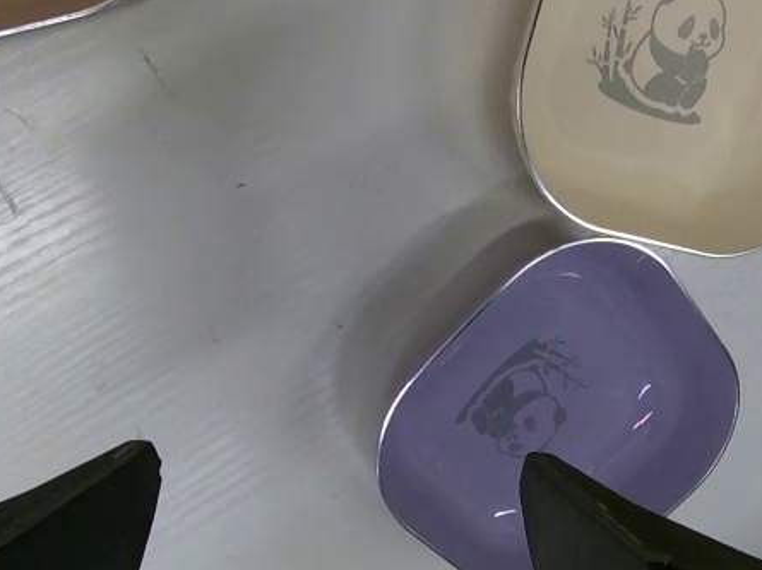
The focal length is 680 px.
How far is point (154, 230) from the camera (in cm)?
23.8
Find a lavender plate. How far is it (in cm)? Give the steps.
Position in the image: (589, 363)
Opposite edges: (435, 548), (689, 299)
Apparent span = sqrt((689 - 435)**2 + (548 - 299)**2) = 356 px
True span ~ 14.3 cm
Depth = focal length * true span / apparent span = 680 * 14.3 / 356 = 27.3 cm
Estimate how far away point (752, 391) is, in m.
0.334
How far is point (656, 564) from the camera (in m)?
0.083
